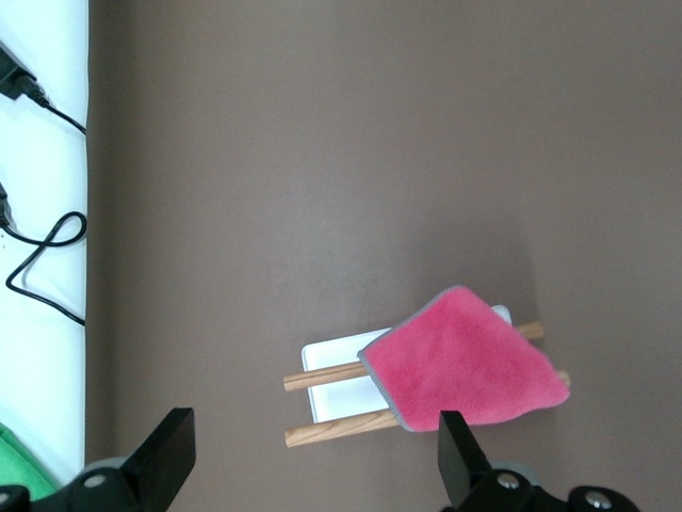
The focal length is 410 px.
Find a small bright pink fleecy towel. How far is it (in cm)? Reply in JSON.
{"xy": [453, 357], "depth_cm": 34.8}
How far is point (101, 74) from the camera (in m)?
0.551
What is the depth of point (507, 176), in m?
0.481
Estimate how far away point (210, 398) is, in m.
0.481
